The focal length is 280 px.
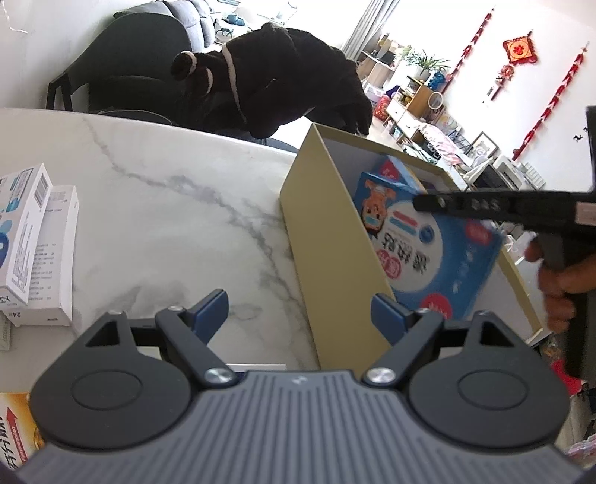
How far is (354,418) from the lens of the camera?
4.7cm

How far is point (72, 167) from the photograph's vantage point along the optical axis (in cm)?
25.2

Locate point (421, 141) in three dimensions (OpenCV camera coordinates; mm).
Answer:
(1334, -990, 2697)

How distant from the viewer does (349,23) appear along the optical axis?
3.40m

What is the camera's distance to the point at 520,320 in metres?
0.24

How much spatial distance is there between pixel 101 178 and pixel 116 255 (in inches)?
4.54

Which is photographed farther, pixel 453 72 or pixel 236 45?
pixel 453 72

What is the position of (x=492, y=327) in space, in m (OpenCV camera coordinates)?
(0.067, 0.033, 0.075)

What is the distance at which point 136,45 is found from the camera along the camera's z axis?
0.68 meters

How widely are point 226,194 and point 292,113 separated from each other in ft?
2.20

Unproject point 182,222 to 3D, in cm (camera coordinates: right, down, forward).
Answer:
(-12.3, -1.0, 27.7)

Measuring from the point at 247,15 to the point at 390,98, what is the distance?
239.2cm

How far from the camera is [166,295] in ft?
0.72

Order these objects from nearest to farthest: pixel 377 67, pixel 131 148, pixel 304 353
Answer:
pixel 304 353 < pixel 131 148 < pixel 377 67

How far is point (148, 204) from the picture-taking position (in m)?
0.27

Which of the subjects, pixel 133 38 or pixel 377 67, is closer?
pixel 133 38

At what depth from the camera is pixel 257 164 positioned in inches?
15.71

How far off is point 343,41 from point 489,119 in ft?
8.99

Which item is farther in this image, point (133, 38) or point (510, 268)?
point (133, 38)

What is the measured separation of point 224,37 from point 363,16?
252.4cm

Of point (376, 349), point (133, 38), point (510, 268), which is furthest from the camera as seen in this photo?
point (133, 38)

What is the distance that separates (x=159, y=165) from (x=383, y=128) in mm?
3420

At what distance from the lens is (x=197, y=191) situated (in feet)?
1.03
